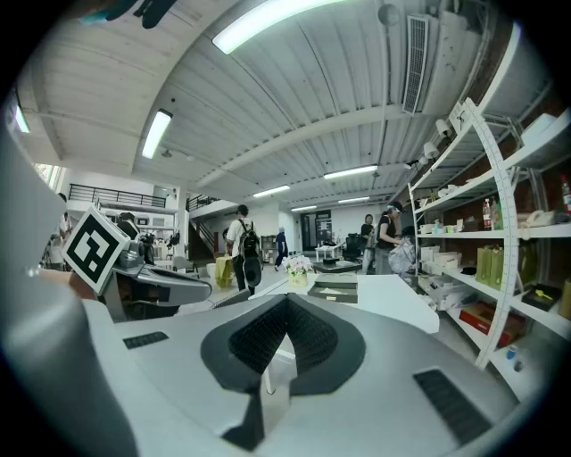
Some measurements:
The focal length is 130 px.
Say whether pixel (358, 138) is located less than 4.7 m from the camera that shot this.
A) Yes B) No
A)

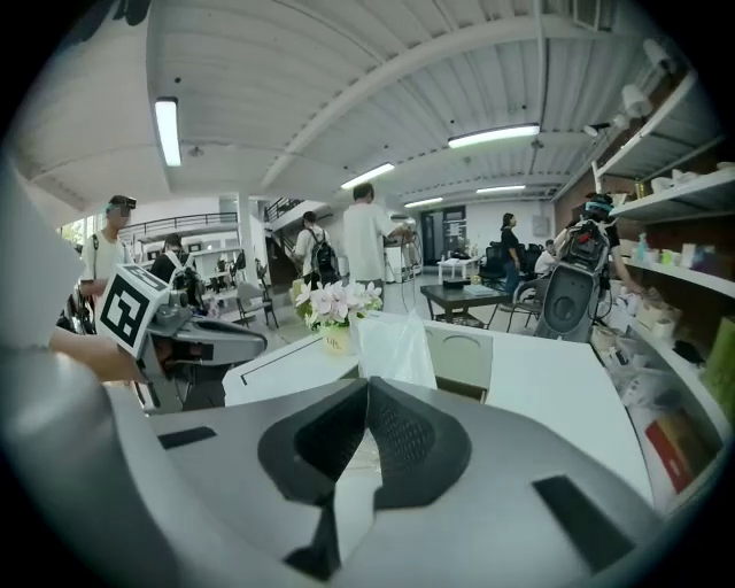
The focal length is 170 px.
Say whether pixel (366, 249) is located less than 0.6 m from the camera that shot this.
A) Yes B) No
B)

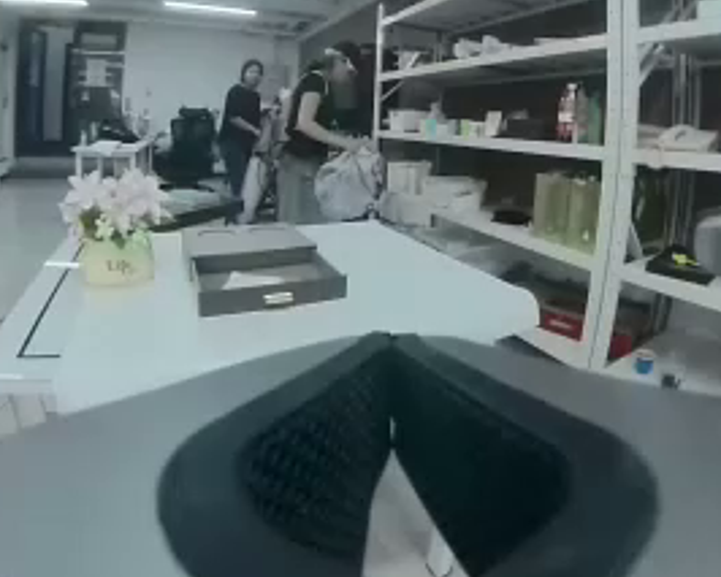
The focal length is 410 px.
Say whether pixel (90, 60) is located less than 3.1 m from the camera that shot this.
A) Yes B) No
B)

